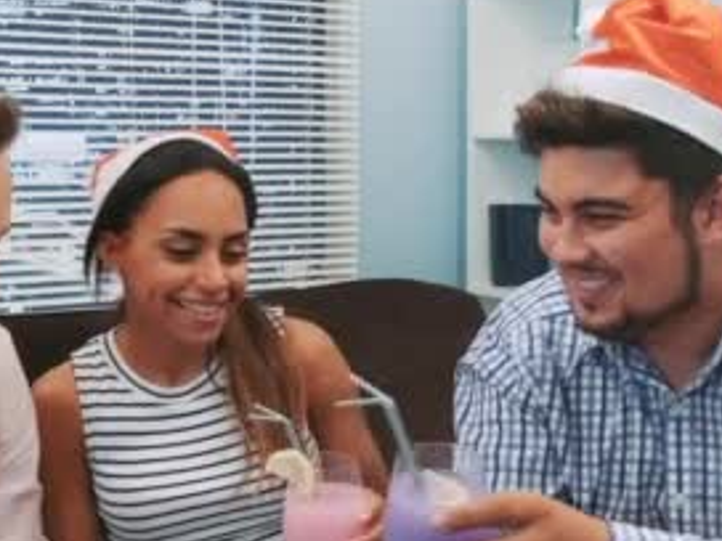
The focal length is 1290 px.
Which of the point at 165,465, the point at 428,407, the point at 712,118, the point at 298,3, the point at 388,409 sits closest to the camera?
the point at 388,409

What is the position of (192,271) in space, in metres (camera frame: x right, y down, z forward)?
(-0.26, 0.00, 1.97)

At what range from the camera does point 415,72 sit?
3652 millimetres

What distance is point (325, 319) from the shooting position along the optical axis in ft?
9.10

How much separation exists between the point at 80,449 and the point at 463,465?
0.86 meters

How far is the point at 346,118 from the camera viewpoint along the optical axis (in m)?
3.51

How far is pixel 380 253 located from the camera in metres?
3.63

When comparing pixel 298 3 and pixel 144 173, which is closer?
pixel 144 173

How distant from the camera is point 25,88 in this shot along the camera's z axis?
3.04m

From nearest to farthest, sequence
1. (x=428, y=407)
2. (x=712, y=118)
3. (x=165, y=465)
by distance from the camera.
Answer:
(x=712, y=118), (x=165, y=465), (x=428, y=407)

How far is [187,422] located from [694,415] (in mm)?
805

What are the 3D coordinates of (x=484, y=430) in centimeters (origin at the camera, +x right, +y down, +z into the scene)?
(16, 21, 167)

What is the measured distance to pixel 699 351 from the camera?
1.61 m

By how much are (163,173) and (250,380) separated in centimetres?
36

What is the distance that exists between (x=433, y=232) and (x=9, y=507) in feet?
7.03

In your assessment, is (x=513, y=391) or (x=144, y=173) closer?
(x=513, y=391)

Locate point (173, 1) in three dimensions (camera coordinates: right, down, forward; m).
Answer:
(-0.47, -0.68, 3.26)

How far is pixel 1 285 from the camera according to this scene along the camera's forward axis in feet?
9.85

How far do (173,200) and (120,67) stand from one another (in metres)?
1.29

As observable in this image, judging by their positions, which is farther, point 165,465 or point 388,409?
point 165,465

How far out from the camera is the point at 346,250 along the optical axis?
3.55 metres

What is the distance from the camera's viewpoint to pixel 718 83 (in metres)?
1.61

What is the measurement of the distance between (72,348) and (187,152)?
49 cm
